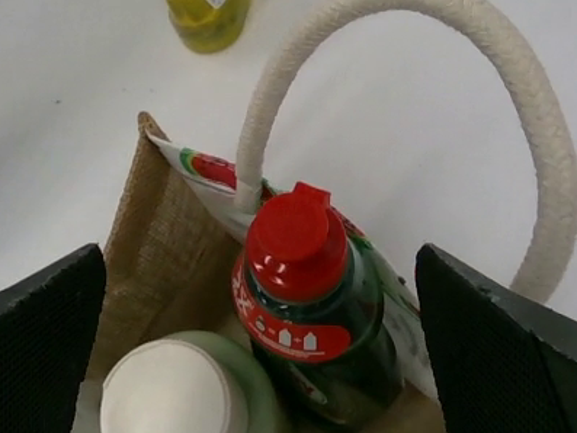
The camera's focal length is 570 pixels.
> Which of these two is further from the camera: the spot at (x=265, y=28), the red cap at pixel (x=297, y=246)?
The spot at (x=265, y=28)
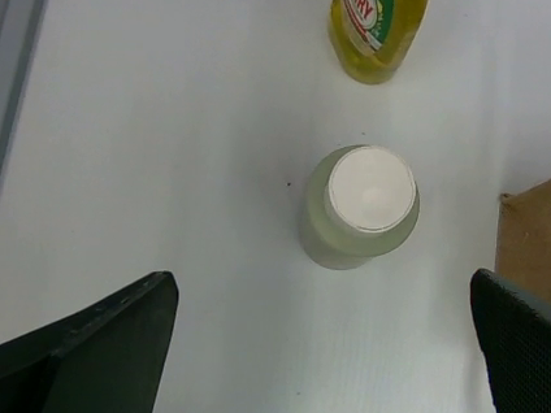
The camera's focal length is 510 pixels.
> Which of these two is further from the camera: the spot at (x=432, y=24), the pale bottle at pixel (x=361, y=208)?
The spot at (x=432, y=24)
